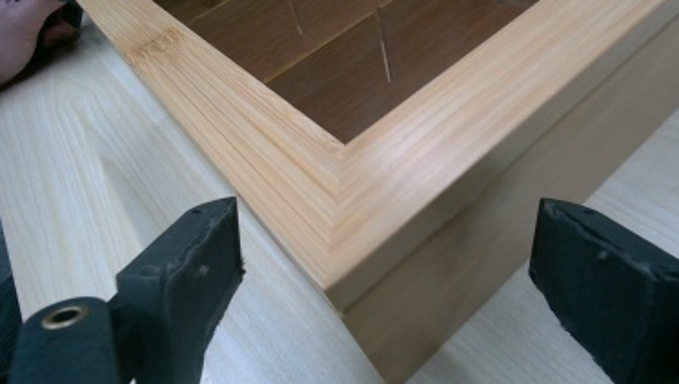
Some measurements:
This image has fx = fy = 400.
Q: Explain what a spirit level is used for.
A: A spirit level is used to check whether a surface is perfectly horizontal or vertical.
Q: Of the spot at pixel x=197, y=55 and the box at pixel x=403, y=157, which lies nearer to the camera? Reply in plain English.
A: The nearer one is the box at pixel x=403, y=157.
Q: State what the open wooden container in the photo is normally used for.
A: It is normally used for storing and organising items.
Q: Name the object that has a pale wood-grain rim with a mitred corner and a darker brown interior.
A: A wooden box
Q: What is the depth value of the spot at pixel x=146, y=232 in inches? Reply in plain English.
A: Roughly 8.3 inches from the viewpoint.
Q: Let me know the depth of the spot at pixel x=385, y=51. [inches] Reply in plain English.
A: 6.3 inches from the camera.
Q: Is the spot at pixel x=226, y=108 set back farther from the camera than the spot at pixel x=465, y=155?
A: Yes.
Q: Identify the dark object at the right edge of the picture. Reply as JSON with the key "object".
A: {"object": "gripper finger"}
